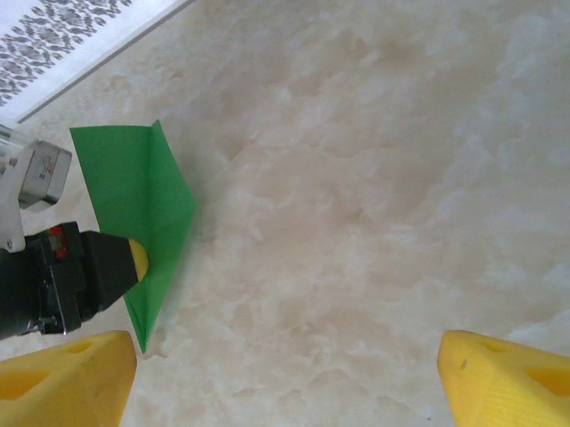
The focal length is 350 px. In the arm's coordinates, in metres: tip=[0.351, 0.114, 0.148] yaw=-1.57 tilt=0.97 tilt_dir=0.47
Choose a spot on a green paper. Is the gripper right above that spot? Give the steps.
Green paper: at (143, 202)
Spot straight below the gripper: (417, 351)
Offset right in the image ≈ -0.216 m
Offset up in the image ≈ 0.130 m
Image right, in the arm's axes = (cos(yaw), sin(yaw)) = (cos(-1.57), sin(-1.57)) = (0.001, -1.000)
Image up, in the arm's axes = (-sin(yaw), cos(yaw)) = (1.000, 0.001)
Move = offset right × image right + offset up × image up = -0.216 × (0.001, -1.000) + 0.130 × (1.000, 0.001) = (0.130, 0.216) m
New position = tip + move = (0.351, 0.114) + (0.130, 0.216) = (0.481, 0.330) m
Length of the move = √(0.130² + 0.216²) = 0.252 m
Lined up (within 0.02 m)? 0.252 ≥ 0.02, so no
